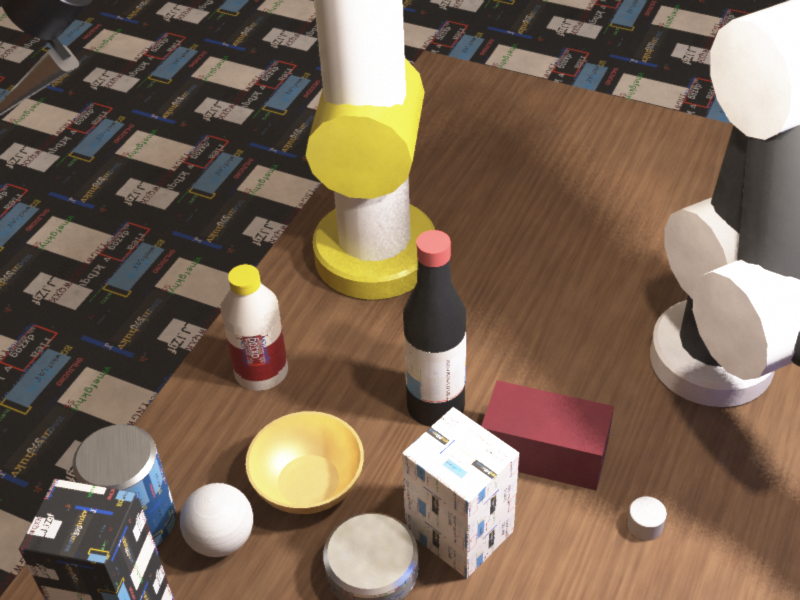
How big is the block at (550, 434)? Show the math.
Physical span ≈ 11.8 cm
Edges: (484, 419), (606, 448)
Span in the image = sqrt((606 - 484)^2 + (448 - 419)^2) = 125 px
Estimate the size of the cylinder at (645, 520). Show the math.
Physical span ≈ 3.9 cm
Edges: (641, 538), (651, 497)
Span in the image = sqrt((651 - 641)^2 + (538 - 497)^2) = 42 px
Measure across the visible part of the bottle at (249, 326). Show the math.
Physical span ≈ 5.6 cm
Edges: (225, 331), (280, 322)
Span in the image = sqrt((280 - 225)^2 + (331 - 322)^2) = 56 px
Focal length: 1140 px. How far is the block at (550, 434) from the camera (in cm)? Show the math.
Depth = focal length * physical span / span in the image = 1140 * 11.8 / 125 = 107.6 cm
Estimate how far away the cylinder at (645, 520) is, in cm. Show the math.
Depth = focal length * physical span / span in the image = 1140 * 3.9 / 42 = 105.9 cm
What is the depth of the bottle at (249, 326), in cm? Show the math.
Depth = focal length * physical span / span in the image = 1140 * 5.6 / 56 = 114.0 cm
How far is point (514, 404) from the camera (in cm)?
110.4
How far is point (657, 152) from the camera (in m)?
1.449
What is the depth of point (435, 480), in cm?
97.0
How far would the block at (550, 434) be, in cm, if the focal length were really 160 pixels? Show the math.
Depth = focal length * physical span / span in the image = 160 * 11.8 / 125 = 15.1 cm
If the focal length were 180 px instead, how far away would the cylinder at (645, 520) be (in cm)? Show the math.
Depth = focal length * physical span / span in the image = 180 * 3.9 / 42 = 16.7 cm
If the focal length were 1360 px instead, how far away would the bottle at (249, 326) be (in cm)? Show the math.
Depth = focal length * physical span / span in the image = 1360 * 5.6 / 56 = 136.0 cm
